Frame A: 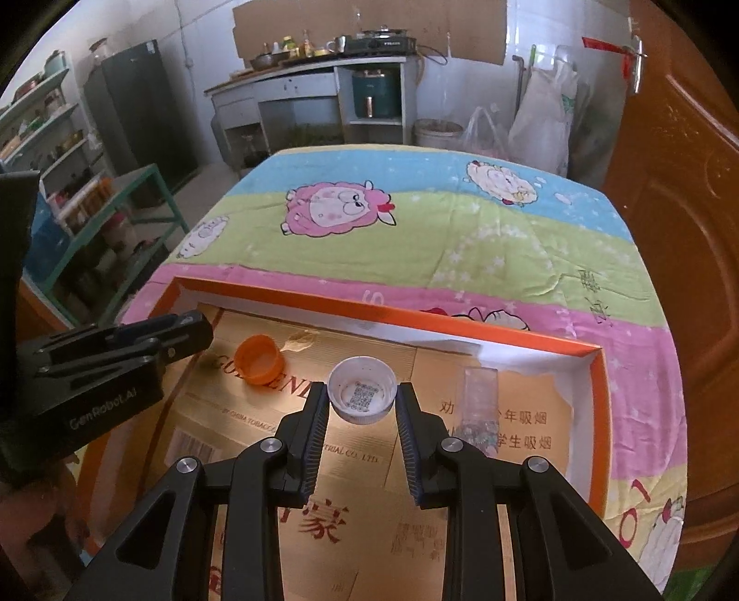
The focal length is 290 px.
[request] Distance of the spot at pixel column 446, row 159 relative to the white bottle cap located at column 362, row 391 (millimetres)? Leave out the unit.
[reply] 329
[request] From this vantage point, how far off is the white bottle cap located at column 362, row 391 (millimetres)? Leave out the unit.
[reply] 125
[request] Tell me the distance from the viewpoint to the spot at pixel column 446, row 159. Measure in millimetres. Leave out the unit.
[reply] 323
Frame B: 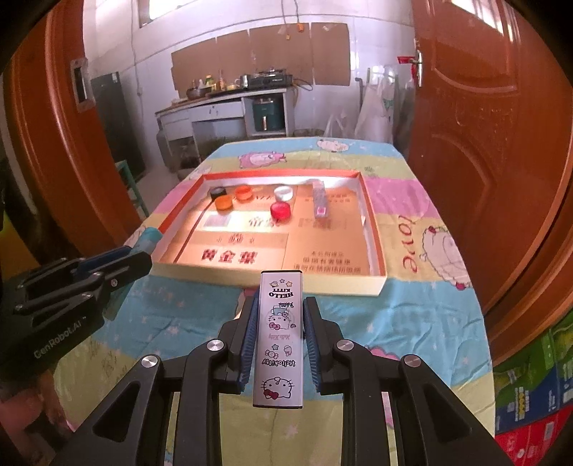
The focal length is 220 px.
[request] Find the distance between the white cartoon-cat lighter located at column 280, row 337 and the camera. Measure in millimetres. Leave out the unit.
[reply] 107
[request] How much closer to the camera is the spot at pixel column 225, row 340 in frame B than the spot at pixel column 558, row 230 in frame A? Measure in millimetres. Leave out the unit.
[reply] 148
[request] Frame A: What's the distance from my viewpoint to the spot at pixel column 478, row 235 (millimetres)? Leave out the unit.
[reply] 229
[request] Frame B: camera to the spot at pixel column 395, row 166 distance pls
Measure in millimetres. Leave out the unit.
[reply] 443
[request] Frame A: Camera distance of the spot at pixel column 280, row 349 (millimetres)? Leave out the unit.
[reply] 178
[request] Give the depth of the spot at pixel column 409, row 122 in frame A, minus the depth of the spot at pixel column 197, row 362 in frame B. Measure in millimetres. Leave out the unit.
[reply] 1158
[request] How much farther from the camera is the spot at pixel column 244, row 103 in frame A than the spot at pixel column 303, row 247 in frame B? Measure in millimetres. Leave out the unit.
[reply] 916
